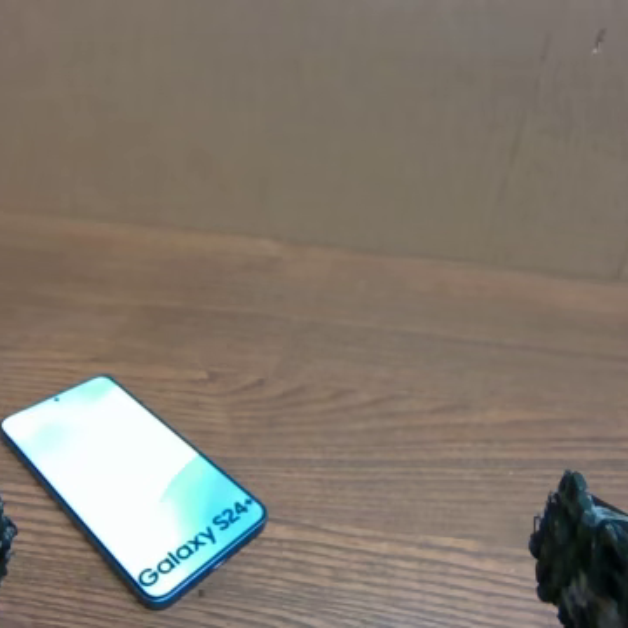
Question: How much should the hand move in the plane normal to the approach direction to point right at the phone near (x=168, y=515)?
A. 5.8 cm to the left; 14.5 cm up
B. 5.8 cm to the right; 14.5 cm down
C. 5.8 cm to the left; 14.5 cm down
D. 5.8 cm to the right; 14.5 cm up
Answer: C. 5.8 cm to the left; 14.5 cm down

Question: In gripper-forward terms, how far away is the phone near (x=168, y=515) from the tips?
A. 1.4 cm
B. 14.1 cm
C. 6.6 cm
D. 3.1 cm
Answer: B. 14.1 cm

